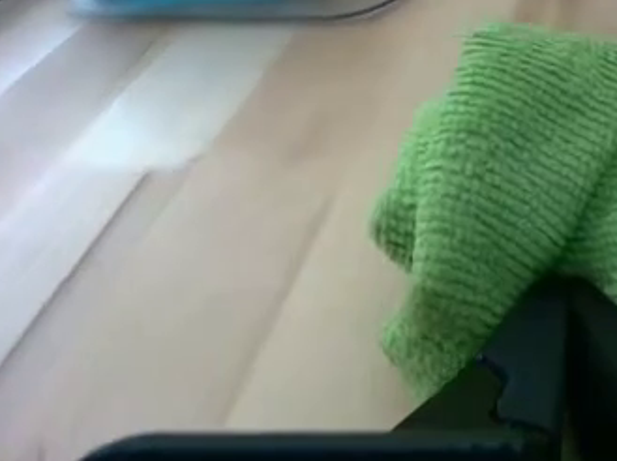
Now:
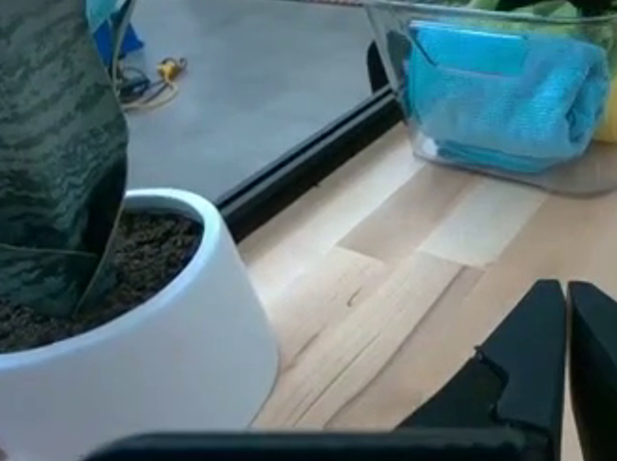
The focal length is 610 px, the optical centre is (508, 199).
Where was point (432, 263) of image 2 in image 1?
[86, 180]
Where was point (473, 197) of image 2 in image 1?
[168, 58]
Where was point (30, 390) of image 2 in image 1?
out of view
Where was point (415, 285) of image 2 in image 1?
[50, 229]
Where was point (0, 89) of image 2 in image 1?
out of view
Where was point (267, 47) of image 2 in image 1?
out of view
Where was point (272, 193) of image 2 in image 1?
out of view
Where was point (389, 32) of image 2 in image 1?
out of view
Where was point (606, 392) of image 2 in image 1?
on the gripper
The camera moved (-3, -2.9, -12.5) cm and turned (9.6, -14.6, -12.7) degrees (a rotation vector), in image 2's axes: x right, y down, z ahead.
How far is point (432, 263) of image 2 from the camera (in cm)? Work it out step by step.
Same point in image 1: (86, 180)
Lens distortion: small
Corrected for the turn = (86, 180) rotated by (-9.6, 14.6, 12.7) degrees = (287, 213)
Parallax in x = 287 - 432 = -145 px
Pixels from centre = 287 - 508 = -221 px
Depth = (focal length · move right - pixels from centre · move ahead) / parallax = (610 · (-3) - (-221) · (-12.5)) / (-145) = (-1830 - 2762.5) / (-145) = -4592.5 / (-145) = 31.7 cm
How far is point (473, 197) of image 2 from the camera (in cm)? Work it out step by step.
Same point in image 1: (168, 58)
Lens distortion: small
Corrected for the turn = (168, 58) rotated by (-9.6, 14.6, 12.7) degrees = (379, 124)
Parallax in x = 379 - 473 = -94 px
Pixels from centre = 379 - 508 = -129 px
Depth = (focal length · move right - pixels from centre · move ahead) / parallax = (610 · (-3) - (-129) · (-12.5)) / (-94) = (-1830 - 1612.5) / (-94) = -3442.5 / (-94) = 36.6 cm
